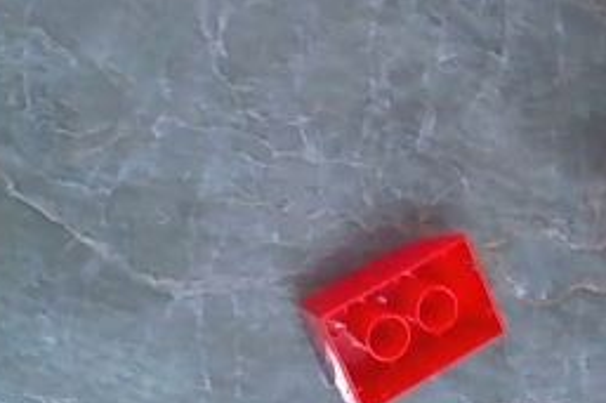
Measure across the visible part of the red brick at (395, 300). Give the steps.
Physical size ≈ 3.6 cm
Edges: (375, 260), (433, 376)
Size in pixels = √((433 - 375)² + (376 - 260)²) = 130 px
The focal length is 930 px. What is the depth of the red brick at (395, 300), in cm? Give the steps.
Distance = focal length · physical size / size in pixels = 930 · 3.6 / 130 = 25.8 cm
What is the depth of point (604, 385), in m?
0.306
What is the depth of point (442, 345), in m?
0.261
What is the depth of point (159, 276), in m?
0.249
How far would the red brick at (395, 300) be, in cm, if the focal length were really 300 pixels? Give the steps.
Distance = focal length · physical size / size in pixels = 300 · 3.6 / 130 = 8.3 cm
